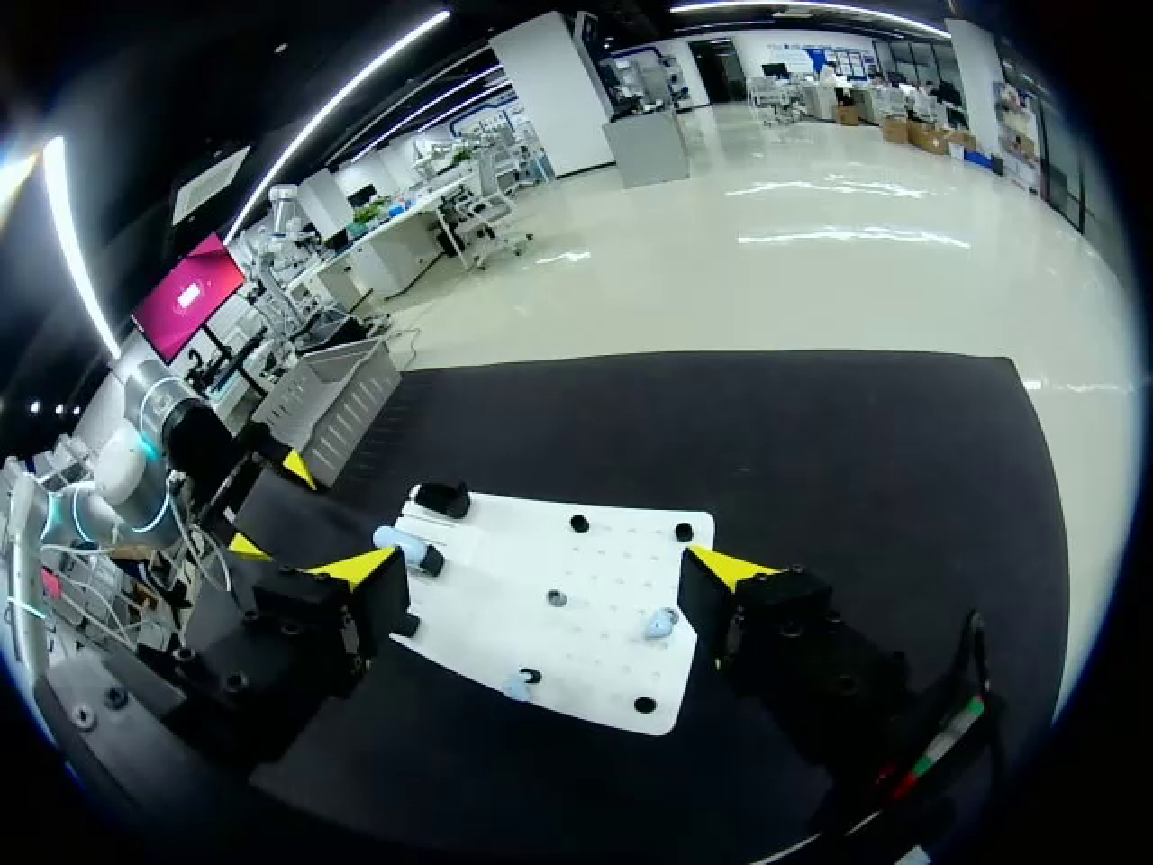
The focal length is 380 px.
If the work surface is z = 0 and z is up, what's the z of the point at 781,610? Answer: 172 mm
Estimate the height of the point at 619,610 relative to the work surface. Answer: 0 mm
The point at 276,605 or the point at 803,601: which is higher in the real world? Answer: The point at 276,605
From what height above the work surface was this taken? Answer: 257 mm
